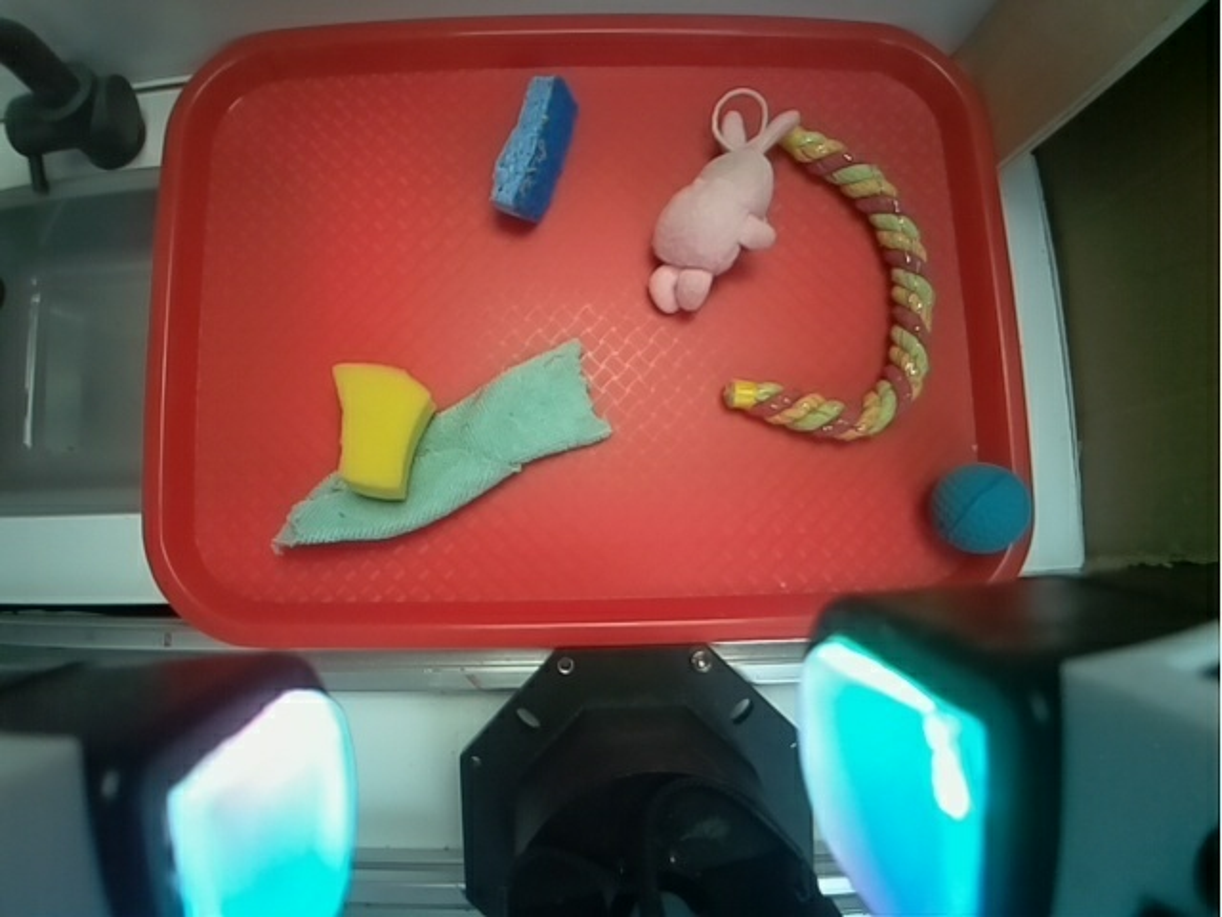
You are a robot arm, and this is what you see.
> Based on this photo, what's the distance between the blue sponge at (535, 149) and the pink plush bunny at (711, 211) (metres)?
Around 0.085 metres
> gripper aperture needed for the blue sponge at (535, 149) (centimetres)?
Around 2.8 centimetres
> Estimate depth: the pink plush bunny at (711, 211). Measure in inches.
Around 10.4 inches
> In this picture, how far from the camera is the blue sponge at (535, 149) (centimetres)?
Around 28.1 centimetres
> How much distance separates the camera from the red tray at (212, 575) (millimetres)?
Around 281 millimetres
